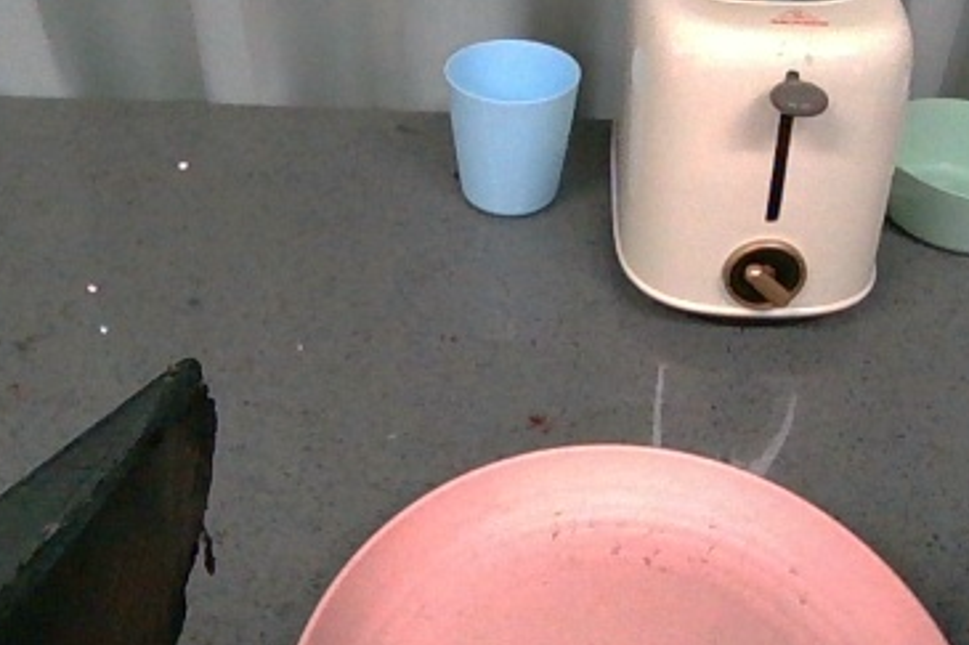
the pink plate at (x=585, y=619) distance along gripper axis:
7.3 inches
